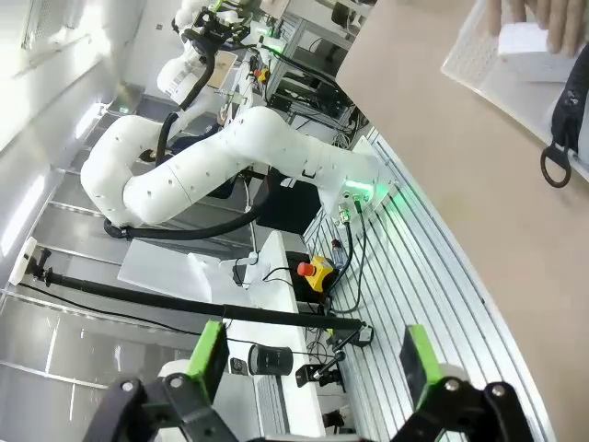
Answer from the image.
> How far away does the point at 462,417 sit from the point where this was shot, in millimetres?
82 mm
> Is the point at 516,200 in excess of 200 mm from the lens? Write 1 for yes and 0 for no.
1
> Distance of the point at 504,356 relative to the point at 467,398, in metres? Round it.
0.35 m
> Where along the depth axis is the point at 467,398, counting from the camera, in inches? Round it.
3 in
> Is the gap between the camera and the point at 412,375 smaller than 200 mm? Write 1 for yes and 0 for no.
1
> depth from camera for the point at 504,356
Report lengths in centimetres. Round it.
34 cm
